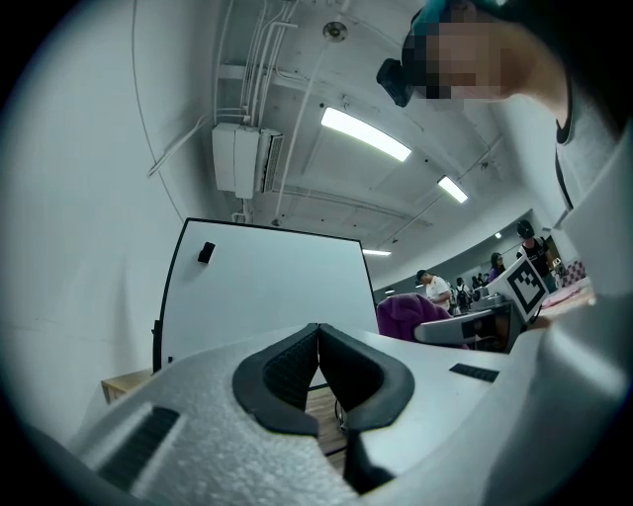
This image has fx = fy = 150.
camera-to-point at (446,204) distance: 3.1 m
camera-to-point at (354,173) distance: 2.4 m
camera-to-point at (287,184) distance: 2.6 m
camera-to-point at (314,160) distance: 2.2 m
